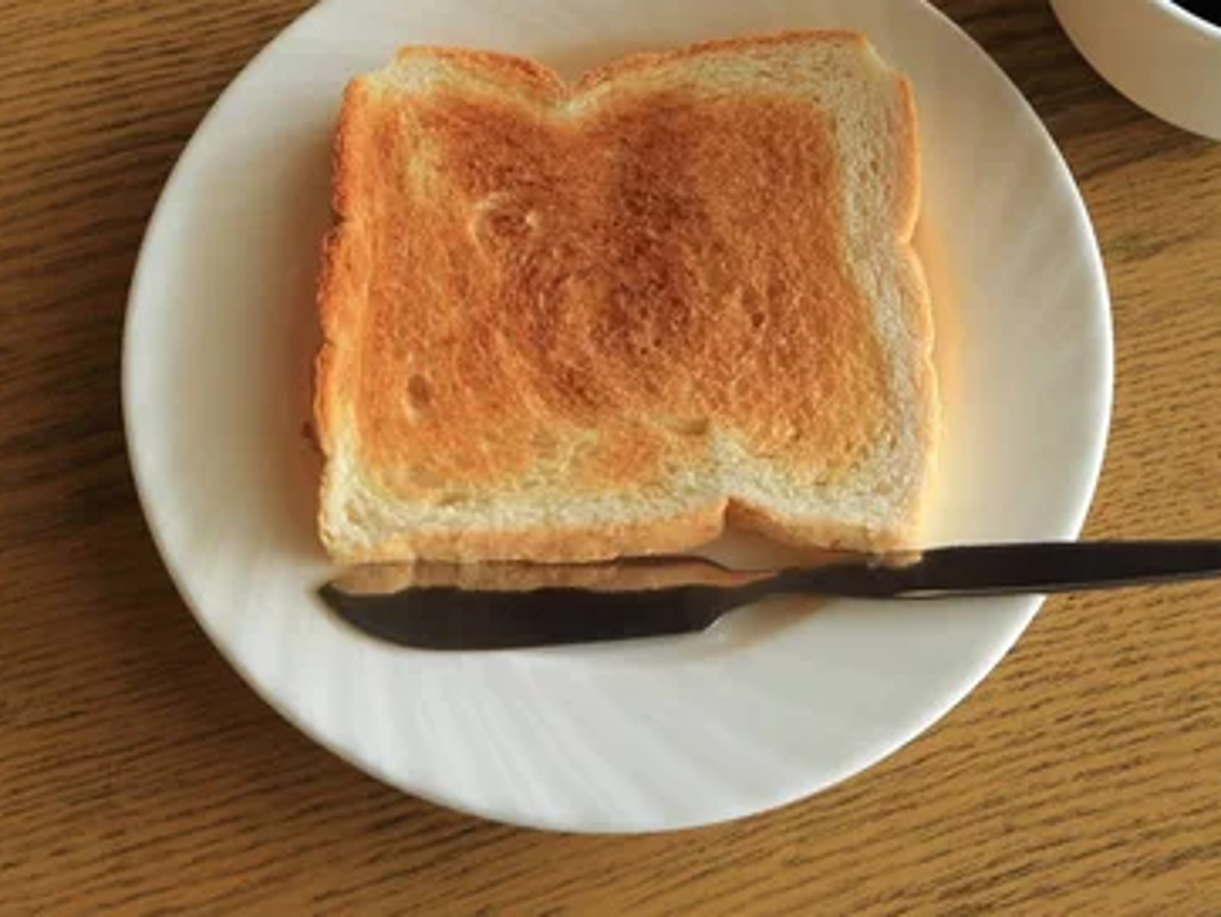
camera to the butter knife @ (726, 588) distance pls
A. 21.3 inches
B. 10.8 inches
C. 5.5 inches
A
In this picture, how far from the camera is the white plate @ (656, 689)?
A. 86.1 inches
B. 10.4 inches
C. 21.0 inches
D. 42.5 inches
C
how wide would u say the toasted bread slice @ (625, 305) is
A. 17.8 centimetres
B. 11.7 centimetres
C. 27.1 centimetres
B
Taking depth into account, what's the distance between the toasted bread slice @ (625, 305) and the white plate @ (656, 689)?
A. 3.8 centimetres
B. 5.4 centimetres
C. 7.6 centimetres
C
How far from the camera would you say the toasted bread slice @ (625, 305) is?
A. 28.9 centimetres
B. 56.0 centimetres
B
